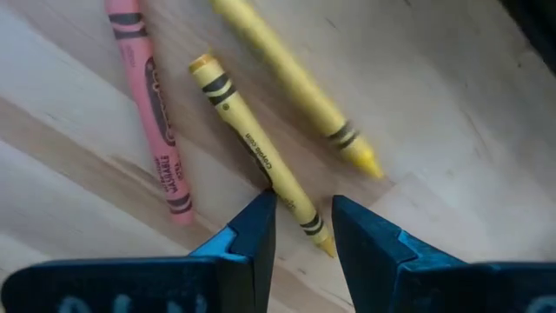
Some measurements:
Which side of the fingers is the pink-red crayon @ (162, 156) on, and how far over? Use a full sentence.
=> Measured left/right from the fingertips, the pink-red crayon @ (162, 156) sits 0.051 metres to the left.
In the wrist cam view, is the pink-red crayon @ (162, 156) up or down from where the gripper points, and by how much? Use a full sentence.
=> Looking through the wrist camera, the vertical separation between the gripper's forward line and the pink-red crayon @ (162, 156) is 0.023 metres up.
Say whether the arm needs to shift left or right to align with the yellow crayon @ (205, 69). Use a full sentence.
=> Relative to my fingers, the yellow crayon @ (205, 69) is on my left.
Does the hand have to go higher or lower in its camera image to point at the yellow crayon @ (205, 69)? Use a full sentence.
=> Pointing the TCP at the yellow crayon @ (205, 69) means moving it in the image up.
I'd like the distance from the camera to the yellow crayon @ (205, 69). Use a full sentence.
=> From the viewpoint of this photo, the yellow crayon @ (205, 69) is 0.083 metres away.
